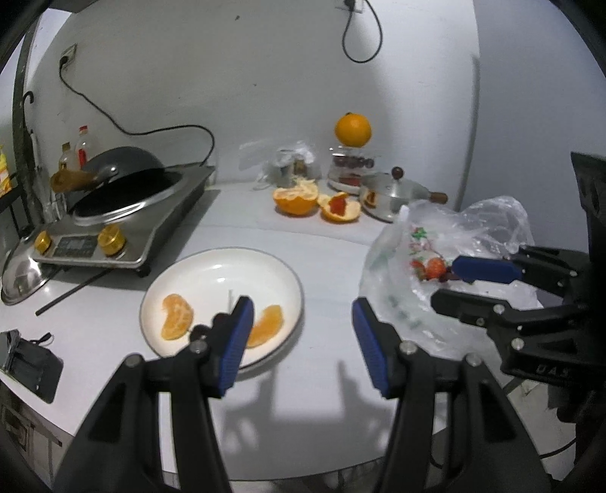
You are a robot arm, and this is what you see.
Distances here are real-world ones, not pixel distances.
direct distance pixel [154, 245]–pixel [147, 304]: 12.4 cm
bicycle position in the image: No bicycle in view
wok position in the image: [125, 197]
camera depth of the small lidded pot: 46.2 cm
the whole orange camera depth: 50.7 cm
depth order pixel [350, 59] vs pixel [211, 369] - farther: Pixel [350, 59]
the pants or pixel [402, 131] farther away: Not found
